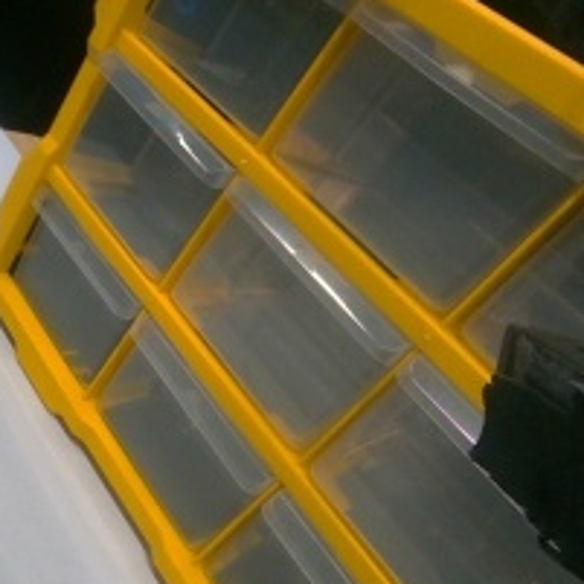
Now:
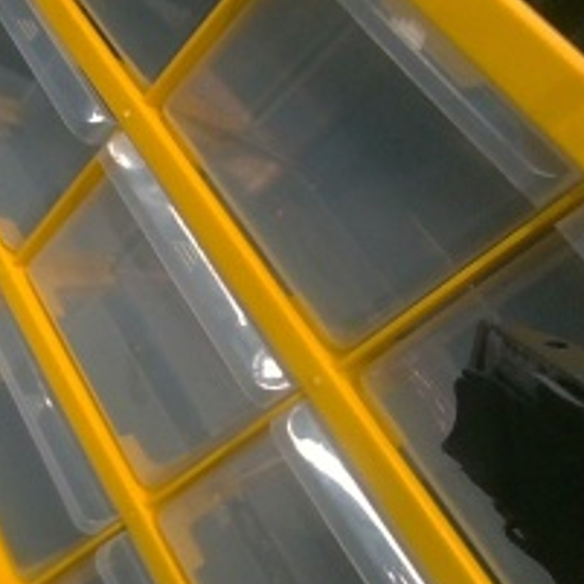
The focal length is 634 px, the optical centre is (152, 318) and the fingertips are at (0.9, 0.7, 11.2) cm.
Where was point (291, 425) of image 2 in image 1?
[413, 375]
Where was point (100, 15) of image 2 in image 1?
[209, 92]
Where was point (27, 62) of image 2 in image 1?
[157, 134]
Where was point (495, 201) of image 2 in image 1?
[546, 182]
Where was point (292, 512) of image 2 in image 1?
[426, 447]
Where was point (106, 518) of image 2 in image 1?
[265, 480]
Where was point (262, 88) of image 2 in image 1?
[339, 130]
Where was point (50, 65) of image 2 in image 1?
[176, 133]
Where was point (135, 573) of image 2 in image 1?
[297, 522]
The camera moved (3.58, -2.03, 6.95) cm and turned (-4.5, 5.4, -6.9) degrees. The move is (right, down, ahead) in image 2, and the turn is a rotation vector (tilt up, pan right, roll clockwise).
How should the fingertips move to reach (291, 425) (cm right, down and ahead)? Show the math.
Match in image 1: (413, 375)
Lens distortion: small
Without the rotation = (413, 375) rotated by (4.5, -5.4, 6.9) degrees = (339, 350)
Disparity in y = 350 - 425 = -75 px
Pixels from centre = 350 - 318 = 32 px
Depth = (focal length × move down - pixels from centre × move ahead) / disparity = (634 × (-2.03) - 32 × 6.95) / (-75) = (-1287.02 - 222.4) / (-75) = -1509.42 / (-75) = 20.1 cm
Right of the camera = (x - centre x) × depth / focal length = (291 - 152) × 20.1 / 634 = 4.4 cm
Down from the camera = (y - centre y) × depth / focal length = (425 - 318) × 20.1 / 634 = 3.4 cm
From the fingertips = (right, down, depth) - fingertips = (4.4, 3.4, 20.1) - (0.9, 0.7, 11.2) = (3.5, 2.7, 8.9) cm
Between the fingers? no
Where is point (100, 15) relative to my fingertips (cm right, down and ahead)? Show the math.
Match in image 1: (209, 92)
Lens distortion: small
Without the rotation = (209, 92) rotated by (4.5, -5.4, 6.9) degrees = (180, 41)
Disparity in x = 180 - 100 = 80 px
Pixels from centre = 180 - 152 = 28 px
Depth = (focal length × move right - pixels from centre × move ahead) / disparity = (634 × 3.58 - 28 × 6.95) / 80 = (2269.72 - 194.6) / 80 = 2075.12 / 80 = 25.9 cm
Right of the camera = (x - centre x) × depth / focal length = (100 - 152) × 25.9 / 634 = -2.1 cm
Down from the camera = (y - centre y) × depth / focal length = (15 - 318) × 25.9 / 634 = -12.4 cm
From the fingertips = (right, down, depth) - fingertips = (-2.1, -12.4, 25.9) - (0.9, 0.7, 11.2) = (-3.0, -13.1, 14.7) cm
Between the fingers? no
